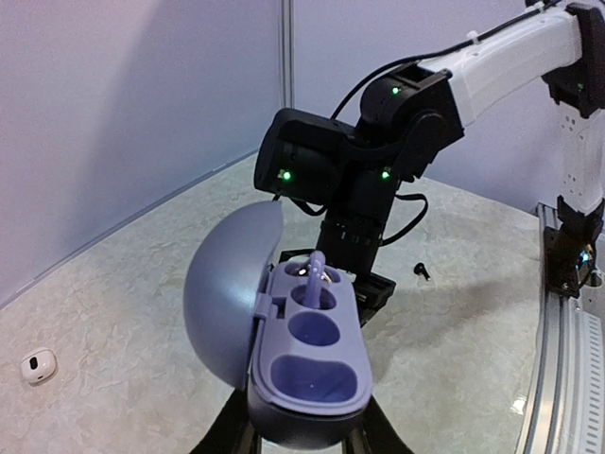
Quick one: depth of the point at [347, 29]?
0.704 meters.
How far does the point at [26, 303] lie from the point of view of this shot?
0.389 meters.
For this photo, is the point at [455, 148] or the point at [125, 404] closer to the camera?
The point at [125, 404].
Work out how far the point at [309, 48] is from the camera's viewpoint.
0.792 meters.
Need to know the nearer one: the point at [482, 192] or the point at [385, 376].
The point at [385, 376].
